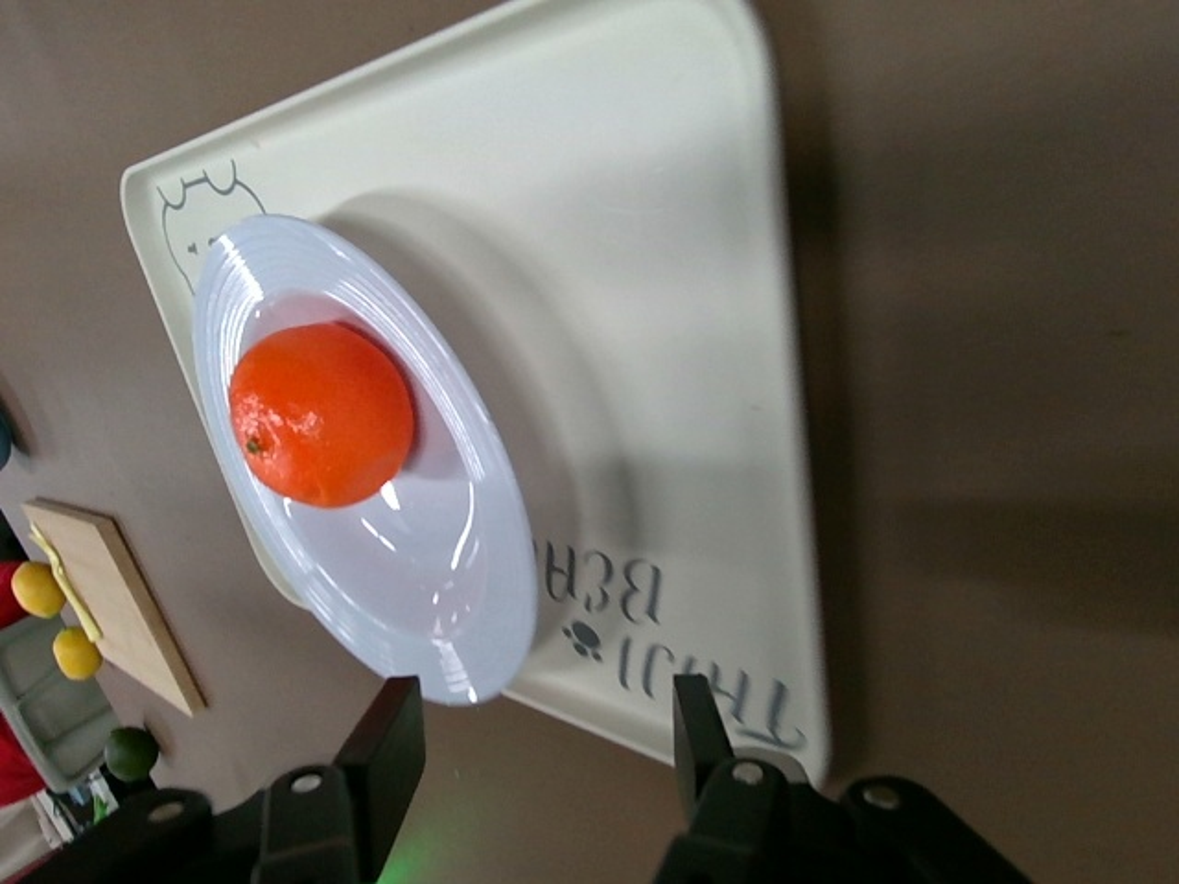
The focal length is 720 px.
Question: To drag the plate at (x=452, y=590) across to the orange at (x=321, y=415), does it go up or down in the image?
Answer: up

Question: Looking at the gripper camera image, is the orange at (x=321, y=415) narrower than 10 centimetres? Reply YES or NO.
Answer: YES

